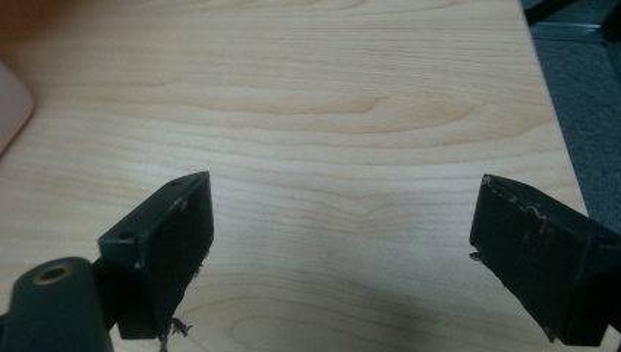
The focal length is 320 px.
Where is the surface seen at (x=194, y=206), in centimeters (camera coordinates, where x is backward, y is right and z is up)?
(-8.3, -3.0, -0.8)

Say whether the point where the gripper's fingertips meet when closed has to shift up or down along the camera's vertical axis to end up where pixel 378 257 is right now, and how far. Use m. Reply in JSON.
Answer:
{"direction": "down", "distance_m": 0.029}

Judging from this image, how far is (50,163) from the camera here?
17.3 centimetres

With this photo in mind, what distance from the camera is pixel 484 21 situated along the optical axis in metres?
0.214

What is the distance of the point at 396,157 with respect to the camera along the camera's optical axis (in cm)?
16.3

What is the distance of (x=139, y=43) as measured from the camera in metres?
0.222

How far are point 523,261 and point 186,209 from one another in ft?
0.273

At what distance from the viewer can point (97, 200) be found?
159 mm

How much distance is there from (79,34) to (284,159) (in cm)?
19.4

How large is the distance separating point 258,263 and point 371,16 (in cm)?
18.3

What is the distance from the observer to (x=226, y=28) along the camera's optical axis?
225 millimetres

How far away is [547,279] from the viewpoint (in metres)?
0.070

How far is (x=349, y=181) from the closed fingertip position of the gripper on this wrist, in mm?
46

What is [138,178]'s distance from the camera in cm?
16.5

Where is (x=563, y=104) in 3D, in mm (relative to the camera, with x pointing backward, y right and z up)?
(-960, 770, 215)

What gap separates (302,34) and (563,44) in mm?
1279

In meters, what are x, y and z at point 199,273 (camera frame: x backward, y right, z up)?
(-0.138, -0.048, -0.042)

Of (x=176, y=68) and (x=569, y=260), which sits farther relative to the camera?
(x=176, y=68)

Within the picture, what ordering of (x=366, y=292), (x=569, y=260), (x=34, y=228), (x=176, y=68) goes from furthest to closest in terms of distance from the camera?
(x=176, y=68) > (x=34, y=228) > (x=366, y=292) > (x=569, y=260)

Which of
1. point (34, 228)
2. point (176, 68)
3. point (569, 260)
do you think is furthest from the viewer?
point (176, 68)

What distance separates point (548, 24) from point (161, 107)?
1411 mm

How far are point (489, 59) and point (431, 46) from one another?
0.118 feet

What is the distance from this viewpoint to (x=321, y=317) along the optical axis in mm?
126

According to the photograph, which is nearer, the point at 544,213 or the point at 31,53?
the point at 544,213

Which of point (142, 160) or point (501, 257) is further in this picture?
point (142, 160)

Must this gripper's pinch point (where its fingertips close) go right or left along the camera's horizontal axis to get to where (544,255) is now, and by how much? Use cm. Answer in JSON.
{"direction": "right", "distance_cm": 4.3}

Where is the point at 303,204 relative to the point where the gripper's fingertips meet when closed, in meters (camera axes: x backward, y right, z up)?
(-0.040, -0.012, -0.007)
